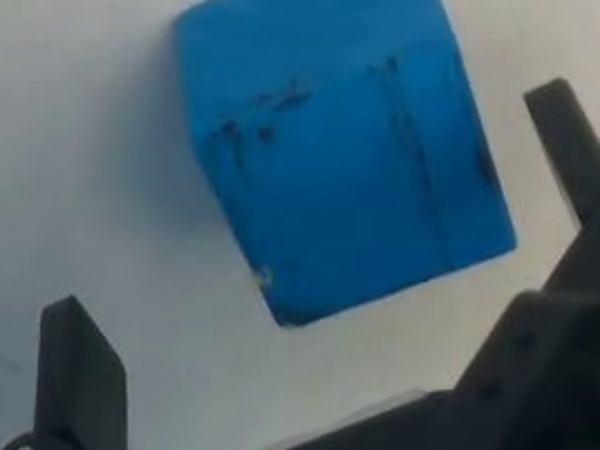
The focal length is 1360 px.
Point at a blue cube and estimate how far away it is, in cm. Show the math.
Location: (336, 137)
Endpoints: (210, 177), (467, 79)
Apparent size = √((467 - 210)² + (177 - 79)²) = 275 px
True size ≈ 4.8 cm
Depth = focal length · true size / apparent size = 1360 · 4.8 / 275 = 23.7 cm
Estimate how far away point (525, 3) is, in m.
0.28
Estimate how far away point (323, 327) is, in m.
0.34
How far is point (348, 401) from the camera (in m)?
0.35
